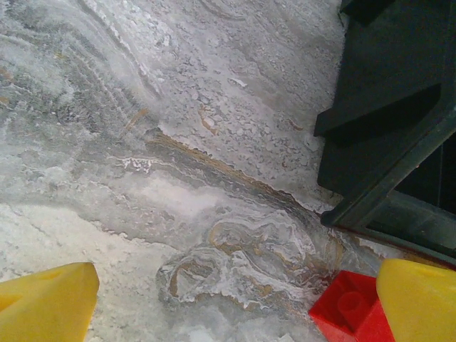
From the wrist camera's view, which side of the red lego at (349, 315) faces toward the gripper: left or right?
left

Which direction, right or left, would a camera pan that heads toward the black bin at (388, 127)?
right

